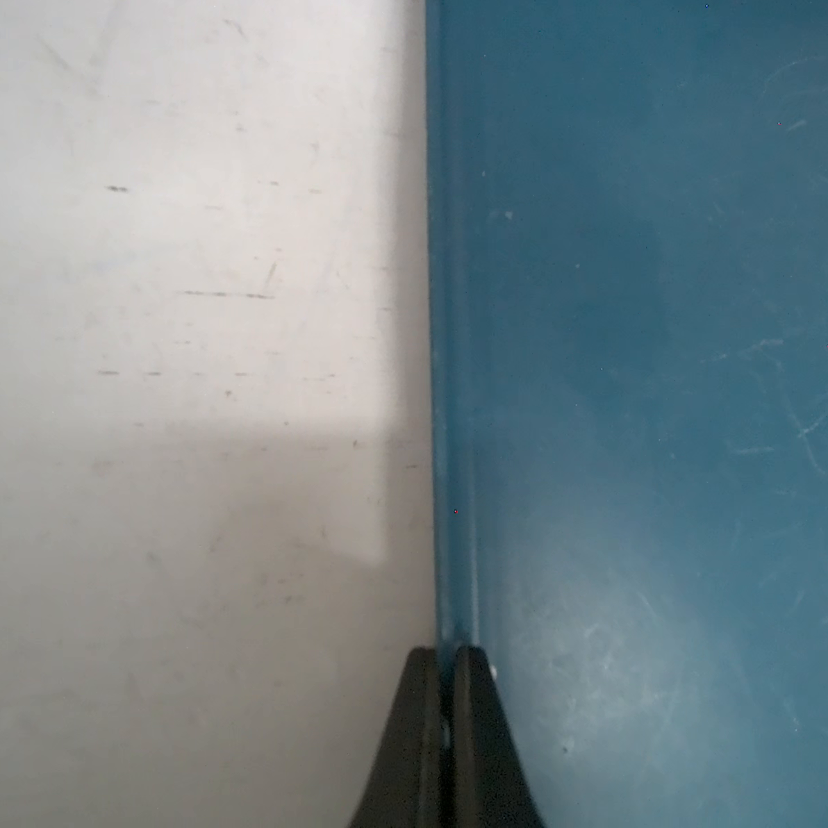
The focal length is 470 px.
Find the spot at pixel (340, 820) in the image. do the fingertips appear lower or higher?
higher
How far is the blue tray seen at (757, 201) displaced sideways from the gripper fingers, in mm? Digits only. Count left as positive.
-73
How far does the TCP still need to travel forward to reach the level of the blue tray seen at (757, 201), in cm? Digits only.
5.8
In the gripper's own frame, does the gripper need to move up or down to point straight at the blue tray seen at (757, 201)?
up
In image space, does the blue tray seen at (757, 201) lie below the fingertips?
no
